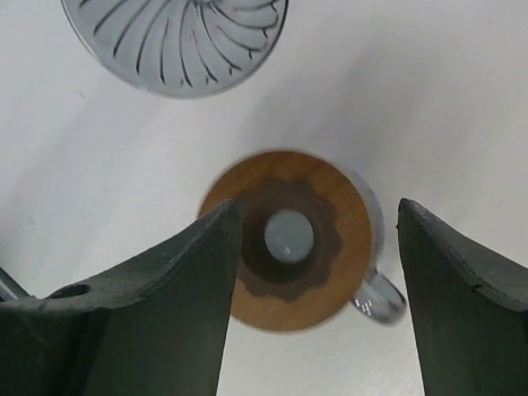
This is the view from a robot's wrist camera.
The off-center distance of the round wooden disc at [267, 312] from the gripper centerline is 26 millimeters left.
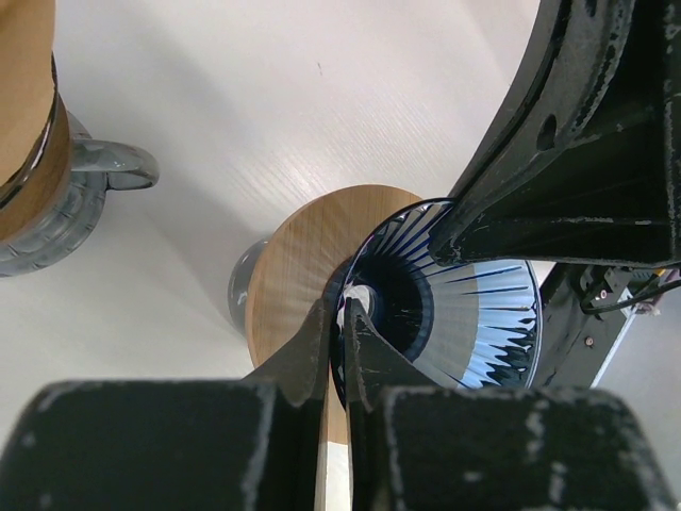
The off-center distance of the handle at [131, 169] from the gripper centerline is 104 millimeters left.
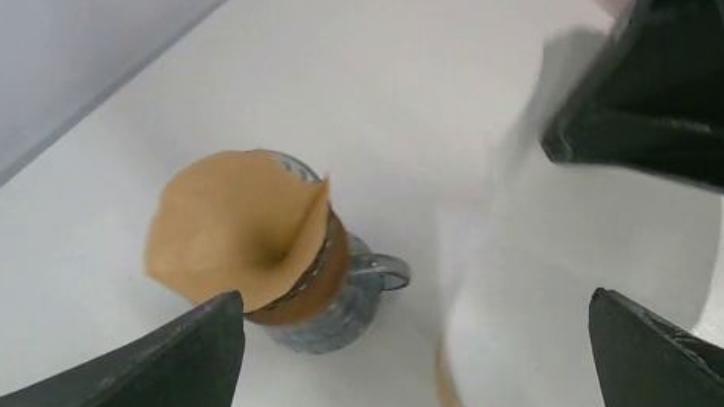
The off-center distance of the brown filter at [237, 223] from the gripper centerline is 122 millimeters left.
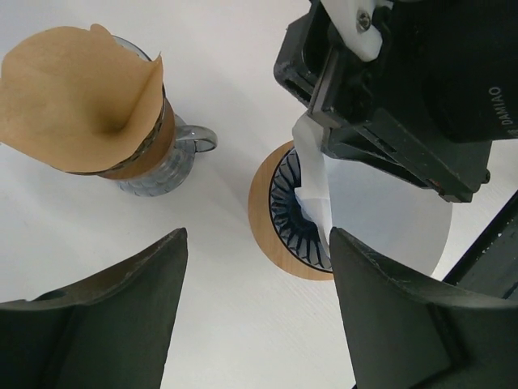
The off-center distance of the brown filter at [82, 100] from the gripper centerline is 145 millimeters left.
